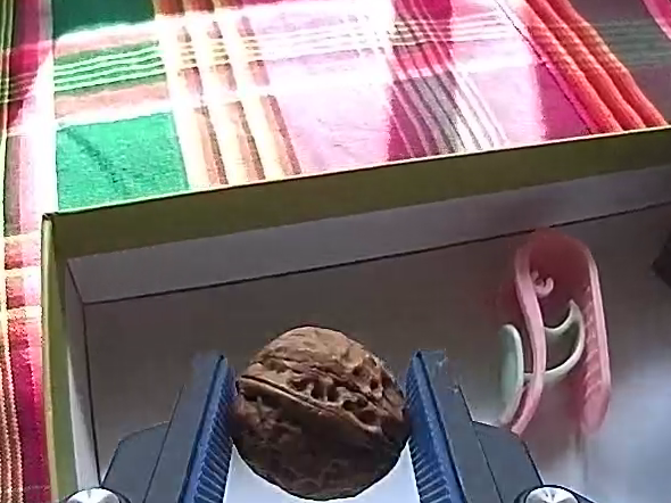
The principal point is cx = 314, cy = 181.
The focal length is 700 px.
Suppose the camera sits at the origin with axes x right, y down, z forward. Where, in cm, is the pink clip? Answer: (5.6, 1.8, 15.8)
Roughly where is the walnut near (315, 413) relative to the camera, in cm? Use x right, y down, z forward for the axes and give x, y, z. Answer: (0.0, 3.4, 10.5)
